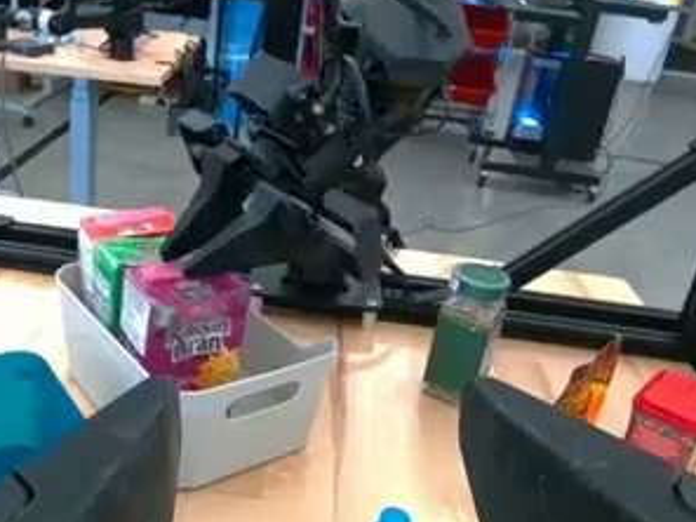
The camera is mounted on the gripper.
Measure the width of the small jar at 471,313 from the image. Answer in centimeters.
4.4 centimeters
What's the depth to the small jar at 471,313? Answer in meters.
0.575 meters
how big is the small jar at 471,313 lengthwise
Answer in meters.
0.113 meters
